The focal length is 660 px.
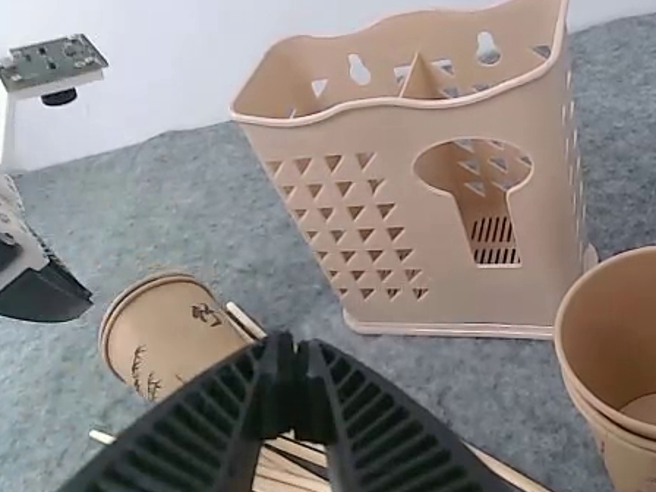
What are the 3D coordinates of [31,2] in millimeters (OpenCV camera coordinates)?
(-261, -215, 592)

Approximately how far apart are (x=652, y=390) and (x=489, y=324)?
90 millimetres

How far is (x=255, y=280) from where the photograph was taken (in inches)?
18.16

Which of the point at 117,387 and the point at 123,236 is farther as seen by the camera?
the point at 123,236

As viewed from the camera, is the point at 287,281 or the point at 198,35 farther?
the point at 198,35

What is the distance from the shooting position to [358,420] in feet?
0.353

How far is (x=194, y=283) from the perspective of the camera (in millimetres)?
388

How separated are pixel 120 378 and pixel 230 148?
0.942 ft

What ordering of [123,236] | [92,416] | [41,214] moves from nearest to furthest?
[92,416], [123,236], [41,214]

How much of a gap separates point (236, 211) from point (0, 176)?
26.6 centimetres

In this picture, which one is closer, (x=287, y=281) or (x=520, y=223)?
(x=520, y=223)

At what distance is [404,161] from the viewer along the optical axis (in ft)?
0.927

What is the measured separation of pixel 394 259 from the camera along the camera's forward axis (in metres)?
0.335

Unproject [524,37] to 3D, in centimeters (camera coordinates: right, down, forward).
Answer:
(8.9, -9.5, 29.7)

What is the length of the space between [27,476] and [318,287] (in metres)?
0.210

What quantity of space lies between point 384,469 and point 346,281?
26.7cm

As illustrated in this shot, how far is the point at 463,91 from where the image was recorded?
32.7 centimetres

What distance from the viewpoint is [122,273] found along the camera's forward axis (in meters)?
0.525

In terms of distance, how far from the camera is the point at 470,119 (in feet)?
0.839

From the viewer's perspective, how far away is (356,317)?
0.385m

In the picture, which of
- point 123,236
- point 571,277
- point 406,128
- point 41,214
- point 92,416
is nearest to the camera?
point 406,128

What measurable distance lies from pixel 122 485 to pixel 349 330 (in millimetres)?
311

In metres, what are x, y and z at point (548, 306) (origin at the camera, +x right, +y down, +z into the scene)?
(0.110, 0.030, 0.328)
